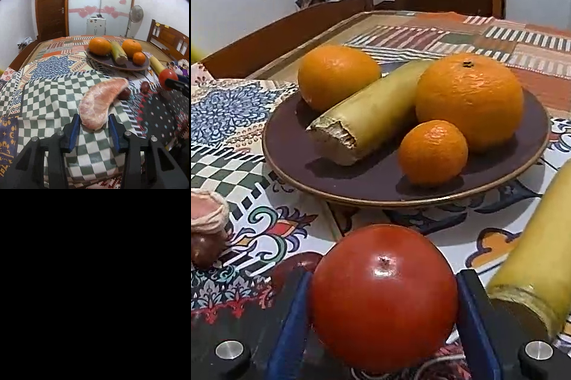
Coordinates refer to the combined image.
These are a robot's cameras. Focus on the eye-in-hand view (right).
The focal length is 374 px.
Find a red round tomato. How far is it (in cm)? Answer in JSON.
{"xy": [384, 297], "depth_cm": 9.8}
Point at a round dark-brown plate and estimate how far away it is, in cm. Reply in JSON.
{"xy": [330, 176], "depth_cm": 22.0}
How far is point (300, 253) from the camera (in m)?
0.19
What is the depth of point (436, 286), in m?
0.10
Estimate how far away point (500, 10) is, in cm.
185.6
